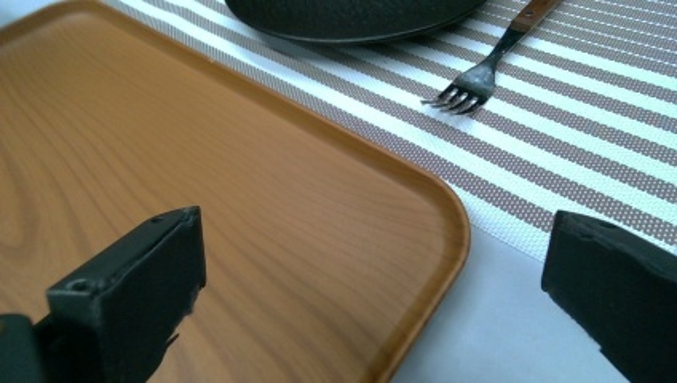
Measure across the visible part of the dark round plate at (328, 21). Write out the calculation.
Actual span ≈ 13.6 cm
Opposite edges: (243, 21), (455, 21)
Apparent span = 455 - 243 = 212 px
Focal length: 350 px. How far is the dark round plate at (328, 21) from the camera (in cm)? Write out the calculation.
Depth = focal length * actual span / apparent span = 350 * 13.6 / 212 = 22.5 cm
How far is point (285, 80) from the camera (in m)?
0.226
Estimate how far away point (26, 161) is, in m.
0.202
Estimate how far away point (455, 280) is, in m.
0.143
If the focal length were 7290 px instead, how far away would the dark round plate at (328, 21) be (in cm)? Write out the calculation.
Depth = focal length * actual span / apparent span = 7290 * 13.6 / 212 = 467.7 cm
